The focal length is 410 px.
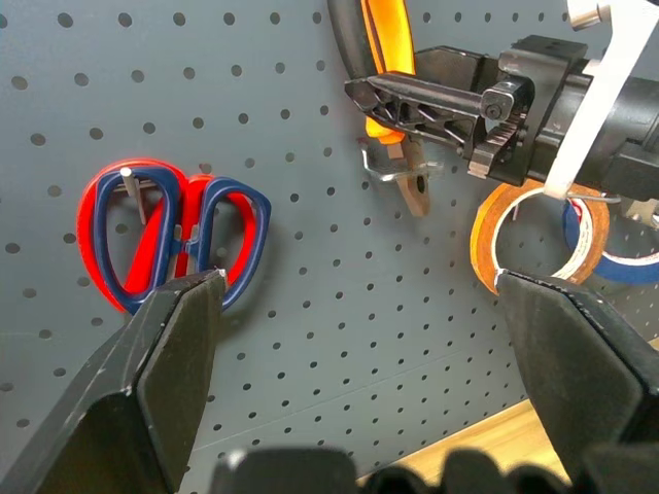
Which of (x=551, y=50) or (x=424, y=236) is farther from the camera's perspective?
(x=424, y=236)

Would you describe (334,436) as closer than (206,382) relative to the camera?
No

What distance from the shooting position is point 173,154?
229mm

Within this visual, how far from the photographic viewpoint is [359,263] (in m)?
0.298

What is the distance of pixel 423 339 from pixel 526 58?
0.820 ft

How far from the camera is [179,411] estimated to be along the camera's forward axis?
7.4cm

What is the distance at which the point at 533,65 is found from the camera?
0.528 ft

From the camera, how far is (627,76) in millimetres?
149

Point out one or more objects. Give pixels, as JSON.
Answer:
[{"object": "metal hook", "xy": [383, 170]}]

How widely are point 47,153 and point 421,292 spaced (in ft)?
0.882

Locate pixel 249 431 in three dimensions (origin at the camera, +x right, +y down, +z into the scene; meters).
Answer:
(-0.061, 0.141, 0.313)

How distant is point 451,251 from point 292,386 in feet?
0.542

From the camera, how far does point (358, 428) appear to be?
0.363m

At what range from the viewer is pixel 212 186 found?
21.8 cm

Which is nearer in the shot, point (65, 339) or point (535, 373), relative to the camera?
point (535, 373)

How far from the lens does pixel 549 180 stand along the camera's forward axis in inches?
6.80

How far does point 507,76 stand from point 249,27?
14.0 cm

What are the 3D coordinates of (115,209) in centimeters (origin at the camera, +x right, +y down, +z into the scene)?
(-11.5, -2.2, 21.8)
